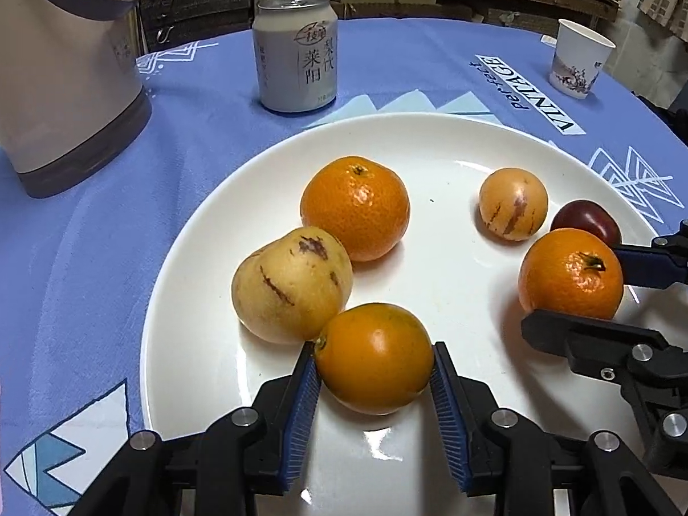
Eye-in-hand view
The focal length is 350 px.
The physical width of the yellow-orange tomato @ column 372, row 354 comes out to 37 mm.
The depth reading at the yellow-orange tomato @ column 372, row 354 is 100 mm.
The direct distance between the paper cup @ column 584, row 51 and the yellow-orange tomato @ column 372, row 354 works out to 396 mm.
